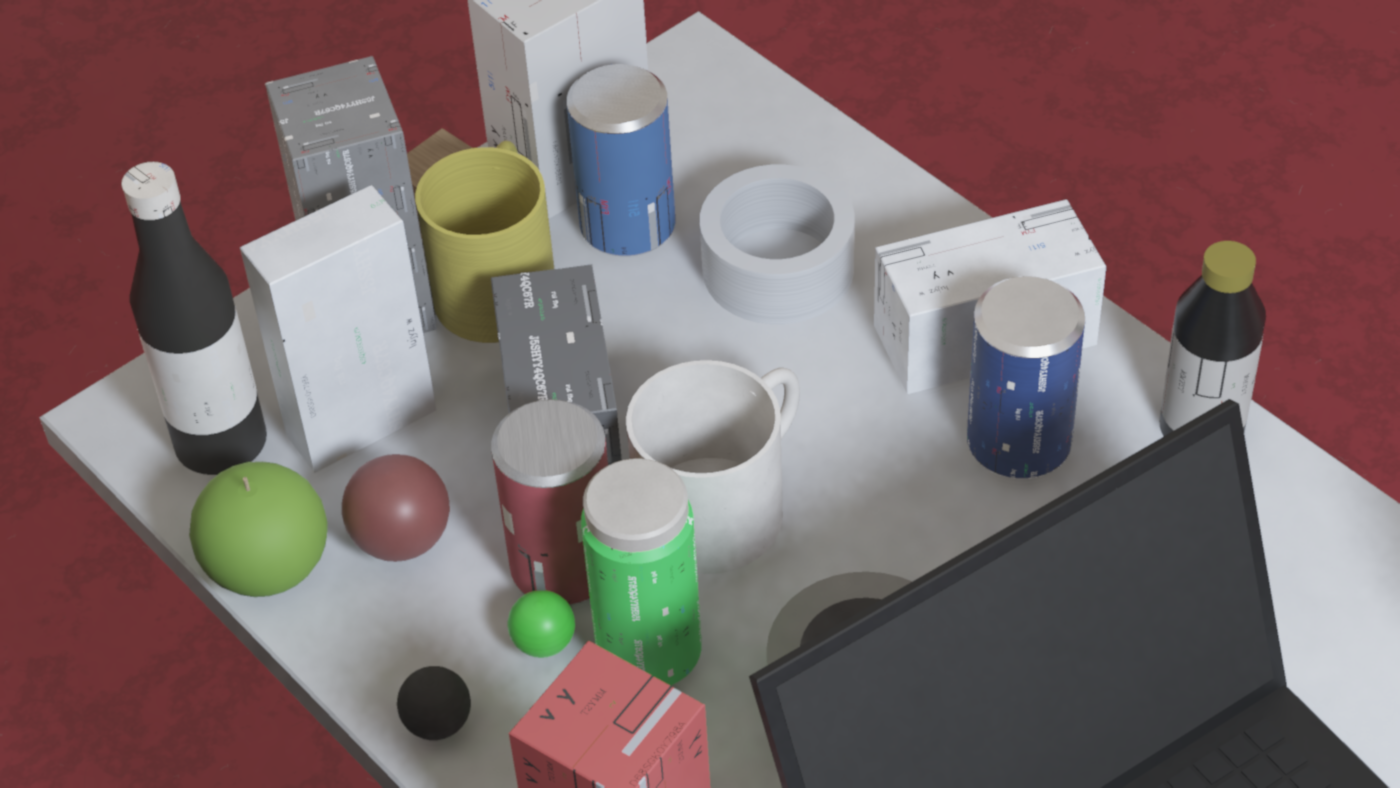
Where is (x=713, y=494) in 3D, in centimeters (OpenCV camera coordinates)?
(0.8, 5.9, 150.3)

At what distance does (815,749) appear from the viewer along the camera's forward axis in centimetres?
130.9

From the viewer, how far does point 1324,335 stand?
9.264 ft

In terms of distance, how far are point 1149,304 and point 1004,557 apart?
1.581m

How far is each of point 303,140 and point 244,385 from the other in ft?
0.516

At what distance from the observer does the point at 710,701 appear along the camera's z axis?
59.01 inches

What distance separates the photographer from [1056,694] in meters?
1.385

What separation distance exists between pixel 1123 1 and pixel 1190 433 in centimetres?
192.1

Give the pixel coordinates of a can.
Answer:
[1024,376]

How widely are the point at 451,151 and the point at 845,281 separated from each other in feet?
0.930

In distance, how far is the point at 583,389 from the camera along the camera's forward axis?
5.089 feet

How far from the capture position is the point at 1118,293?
287.7 cm

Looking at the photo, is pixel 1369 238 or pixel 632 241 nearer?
pixel 632 241

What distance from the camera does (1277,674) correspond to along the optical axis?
1.471 metres

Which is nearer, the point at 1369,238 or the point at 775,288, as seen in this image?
the point at 775,288

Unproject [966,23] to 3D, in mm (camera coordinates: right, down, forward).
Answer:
(332, -461, 3189)

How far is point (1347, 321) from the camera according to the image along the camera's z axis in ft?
9.304

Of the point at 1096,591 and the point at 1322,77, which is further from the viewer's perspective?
the point at 1322,77
